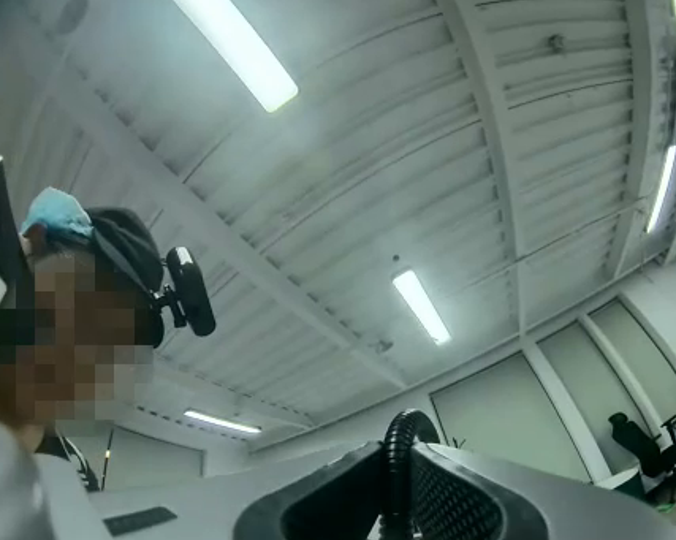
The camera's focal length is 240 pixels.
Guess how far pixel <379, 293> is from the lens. 2182 millimetres.
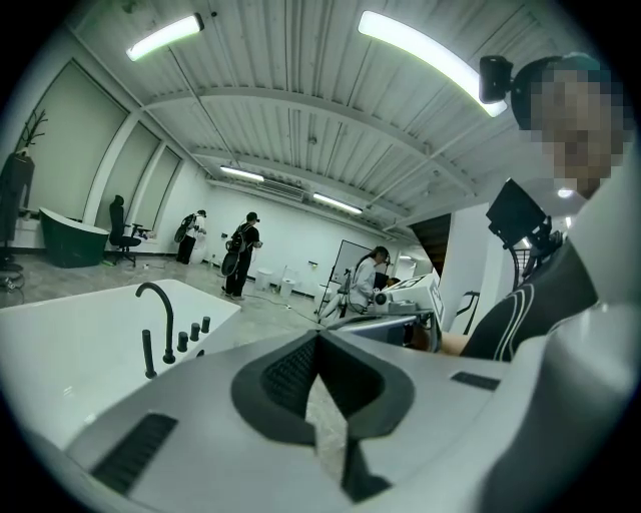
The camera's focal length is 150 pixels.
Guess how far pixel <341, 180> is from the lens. 2900 millimetres.
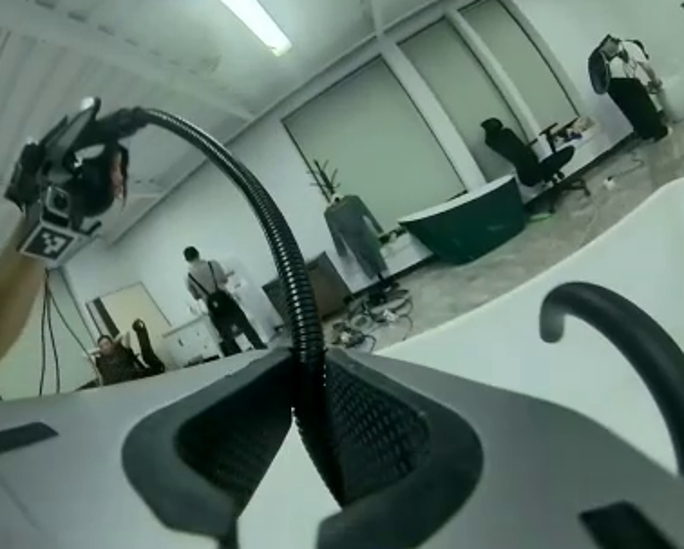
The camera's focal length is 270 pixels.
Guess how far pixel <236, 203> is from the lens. 3425 millimetres.
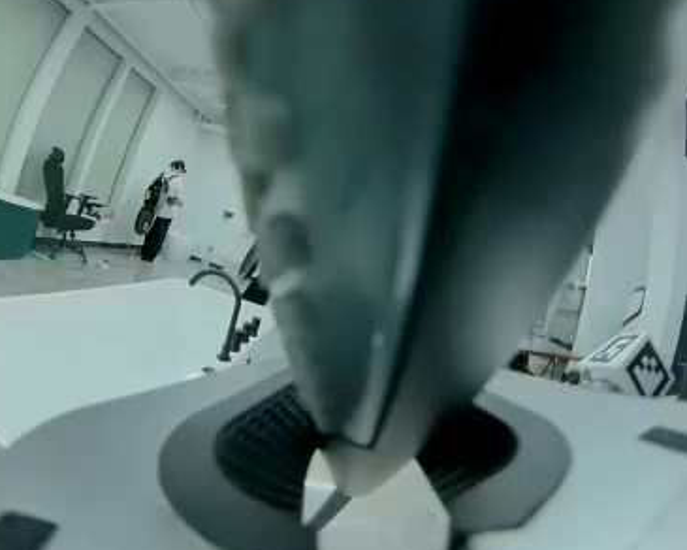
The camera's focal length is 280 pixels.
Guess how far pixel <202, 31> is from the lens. 2197 millimetres.
